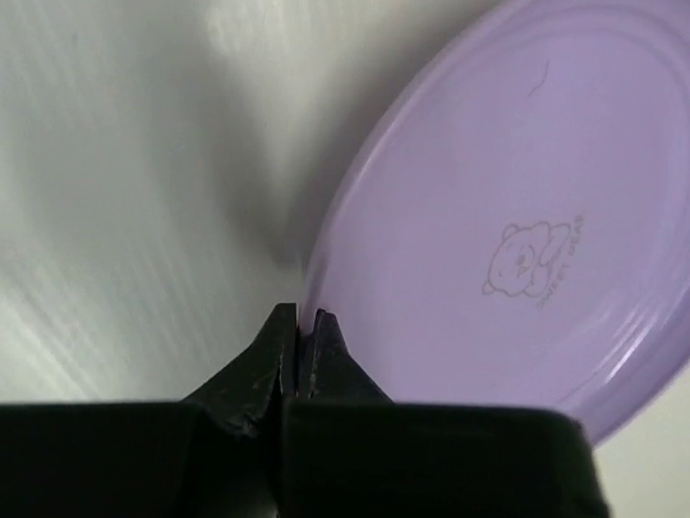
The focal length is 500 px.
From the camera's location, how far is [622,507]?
33.3 cm

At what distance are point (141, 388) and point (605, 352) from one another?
0.627 ft

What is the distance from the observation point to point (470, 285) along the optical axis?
17.7 centimetres

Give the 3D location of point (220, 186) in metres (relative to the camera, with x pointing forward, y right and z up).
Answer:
(0.139, -0.035, 0.020)

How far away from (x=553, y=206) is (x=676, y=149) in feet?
0.165

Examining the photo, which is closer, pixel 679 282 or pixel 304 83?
pixel 304 83

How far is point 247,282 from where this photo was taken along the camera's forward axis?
15.5 cm

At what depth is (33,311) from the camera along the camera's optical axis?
0.138 m

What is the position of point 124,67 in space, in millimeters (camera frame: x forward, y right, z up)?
(118, -53, 46)

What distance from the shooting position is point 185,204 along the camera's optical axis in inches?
5.44

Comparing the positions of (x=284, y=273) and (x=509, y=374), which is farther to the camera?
(x=509, y=374)

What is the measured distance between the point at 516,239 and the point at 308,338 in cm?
9.2

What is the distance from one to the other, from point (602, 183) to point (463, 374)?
0.085 m

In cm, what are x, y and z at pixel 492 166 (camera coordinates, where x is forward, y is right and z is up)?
(15.6, 4.5, 2.8)

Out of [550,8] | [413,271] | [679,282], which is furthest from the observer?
[679,282]

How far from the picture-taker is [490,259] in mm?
174

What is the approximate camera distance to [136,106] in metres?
0.123

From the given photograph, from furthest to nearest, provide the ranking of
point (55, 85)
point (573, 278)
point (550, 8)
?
point (573, 278)
point (550, 8)
point (55, 85)

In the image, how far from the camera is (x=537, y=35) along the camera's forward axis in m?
0.139

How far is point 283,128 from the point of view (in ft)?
0.449

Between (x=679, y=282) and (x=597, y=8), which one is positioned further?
(x=679, y=282)

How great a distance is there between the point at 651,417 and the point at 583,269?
0.149 m

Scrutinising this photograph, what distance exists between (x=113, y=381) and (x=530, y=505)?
0.155 metres
